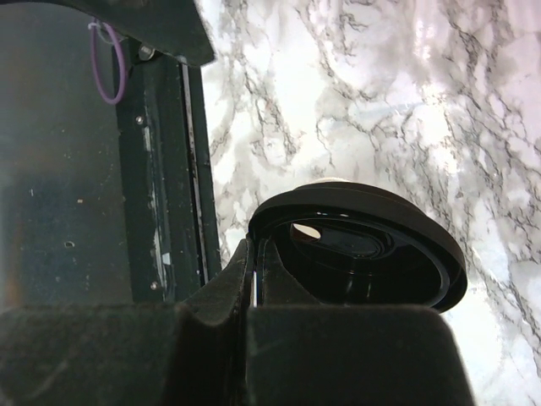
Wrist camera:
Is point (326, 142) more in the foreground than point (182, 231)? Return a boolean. True
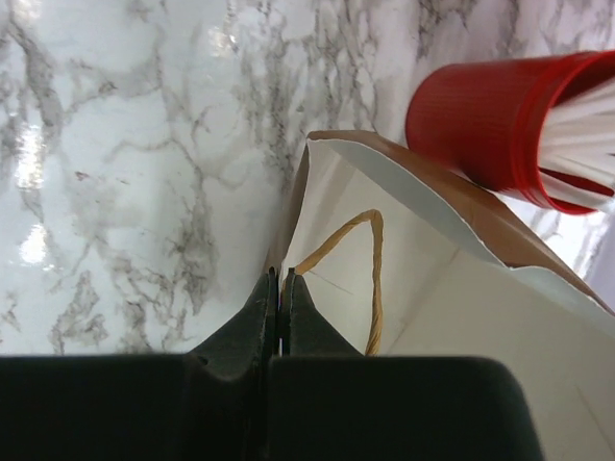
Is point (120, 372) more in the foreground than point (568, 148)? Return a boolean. True
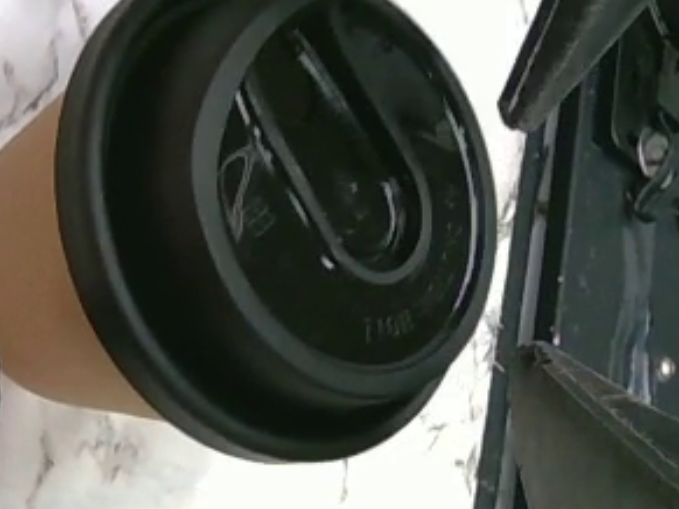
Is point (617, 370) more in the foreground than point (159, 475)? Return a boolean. False
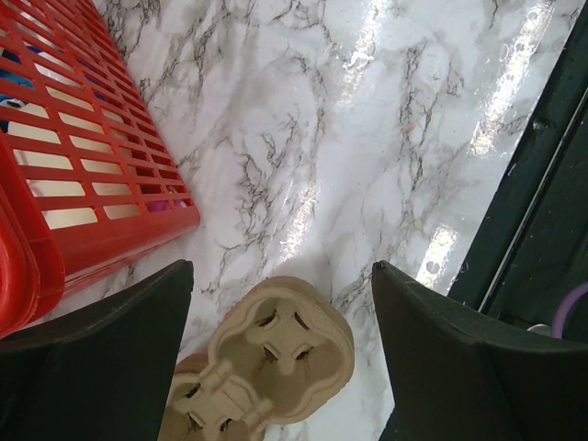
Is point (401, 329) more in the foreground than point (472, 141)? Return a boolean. True
